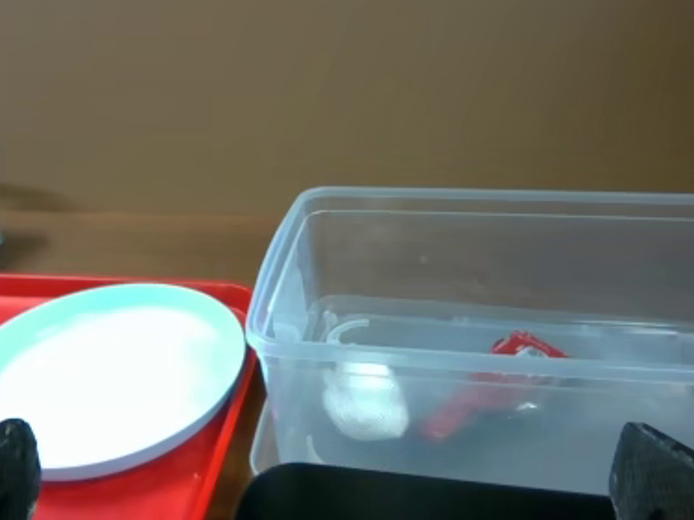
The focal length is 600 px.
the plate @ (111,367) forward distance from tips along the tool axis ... 252 mm
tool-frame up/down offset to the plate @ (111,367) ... down 179 mm
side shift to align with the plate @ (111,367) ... left 144 mm
